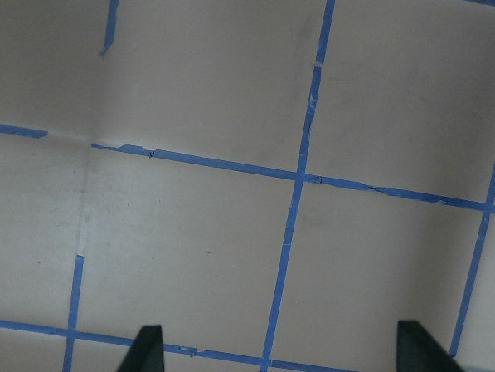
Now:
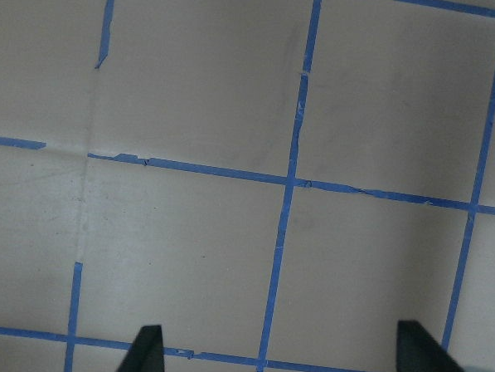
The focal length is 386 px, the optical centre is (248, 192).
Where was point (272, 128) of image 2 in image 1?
[282, 121]
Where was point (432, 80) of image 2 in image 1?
[450, 75]
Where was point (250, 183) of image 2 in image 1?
[259, 177]
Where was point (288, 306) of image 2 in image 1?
[294, 305]
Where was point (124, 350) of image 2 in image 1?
[125, 347]
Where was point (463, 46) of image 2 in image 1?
[483, 40]
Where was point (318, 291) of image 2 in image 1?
[326, 291]
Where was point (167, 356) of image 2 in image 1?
[168, 354]
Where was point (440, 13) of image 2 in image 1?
[460, 5]
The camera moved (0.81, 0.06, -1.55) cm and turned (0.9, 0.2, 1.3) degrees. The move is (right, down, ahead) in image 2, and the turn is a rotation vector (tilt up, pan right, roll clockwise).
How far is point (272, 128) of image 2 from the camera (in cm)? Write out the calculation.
In image 1: (282, 121)
Lens distortion: small
Corrected for the turn = (282, 121) rotated by (-0.9, -0.2, -1.3) degrees = (279, 127)
Shift in x = 279 - 272 = 7 px, too small to triangulate
Estimated depth ≈ 47.5 cm
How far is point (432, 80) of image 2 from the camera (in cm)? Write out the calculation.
In image 1: (450, 75)
Lens distortion: small
Corrected for the turn = (450, 75) rotated by (-0.9, -0.2, -1.3) degrees = (445, 77)
Shift in x = 445 - 432 = 13 px
Pixels from centre = 445 - 248 = 197 px
Depth = (focal length × move right - pixels from centre × move ahead) / shift = (386 × 0.81 - 197 × (-1.55)) / 13 = (312.66 - (-305.35)) / 13 = 618.01 / 13 = 47.5 cm
